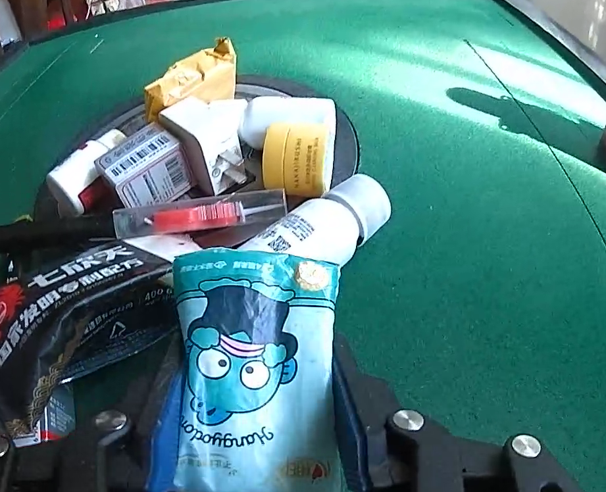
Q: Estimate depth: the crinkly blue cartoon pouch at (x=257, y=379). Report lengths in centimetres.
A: I'd estimate 9.4 centimetres.
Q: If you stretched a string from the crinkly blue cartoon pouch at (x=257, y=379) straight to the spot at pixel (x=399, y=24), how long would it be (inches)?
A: 17.7 inches
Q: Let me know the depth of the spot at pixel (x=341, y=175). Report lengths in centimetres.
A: Depth: 24.2 centimetres.
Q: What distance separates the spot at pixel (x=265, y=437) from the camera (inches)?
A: Its depth is about 3.5 inches.
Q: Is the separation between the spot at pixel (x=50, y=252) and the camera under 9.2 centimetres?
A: No
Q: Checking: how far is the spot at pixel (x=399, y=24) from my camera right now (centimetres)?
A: 41.4 centimetres from the camera.
